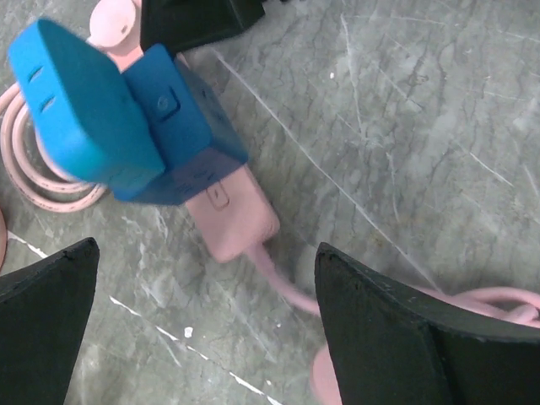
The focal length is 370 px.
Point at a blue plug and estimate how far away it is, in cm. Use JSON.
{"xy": [86, 113], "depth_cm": 13.0}
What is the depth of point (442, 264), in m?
0.224
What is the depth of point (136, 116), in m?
0.166
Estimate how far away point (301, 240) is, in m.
0.241
